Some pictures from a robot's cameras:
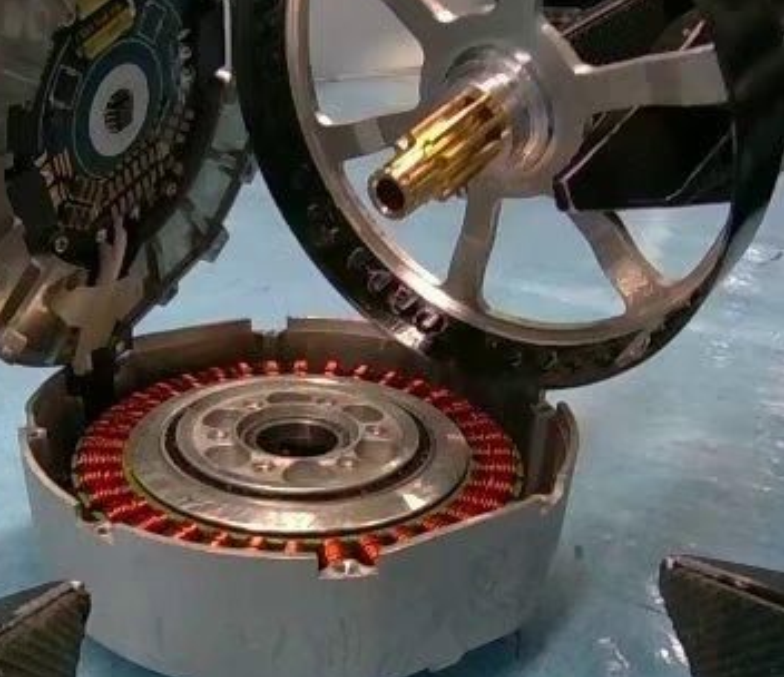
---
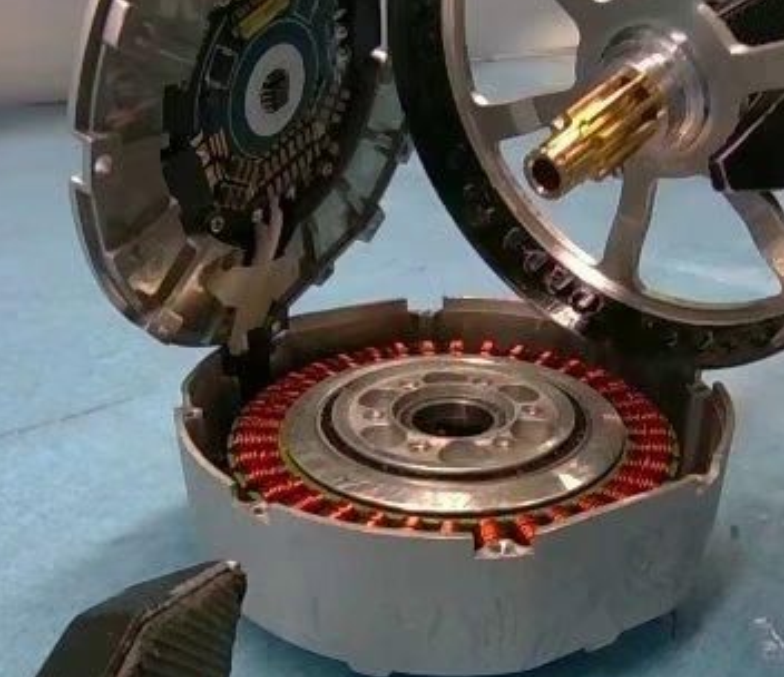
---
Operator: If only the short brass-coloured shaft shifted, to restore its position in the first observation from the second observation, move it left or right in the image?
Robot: Left
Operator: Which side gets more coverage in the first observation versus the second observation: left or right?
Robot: Right
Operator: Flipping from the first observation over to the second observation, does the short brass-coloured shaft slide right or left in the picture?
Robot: Right
